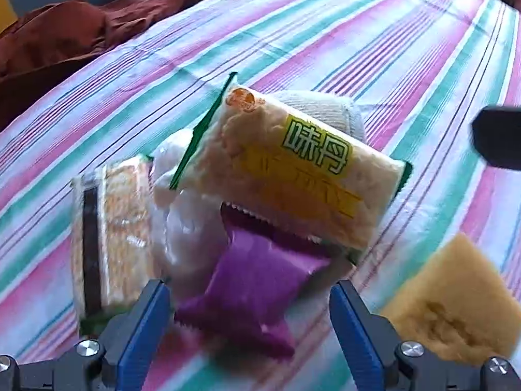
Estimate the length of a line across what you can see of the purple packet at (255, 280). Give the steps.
Real span ~ 5.6 cm
Opposite edges: (231, 340), (276, 228)
Span in the image = sqrt((276 - 231)**2 + (340 - 228)**2) = 121 px
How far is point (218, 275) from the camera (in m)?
0.13
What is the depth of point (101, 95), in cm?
25.1
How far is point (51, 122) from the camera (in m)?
0.24
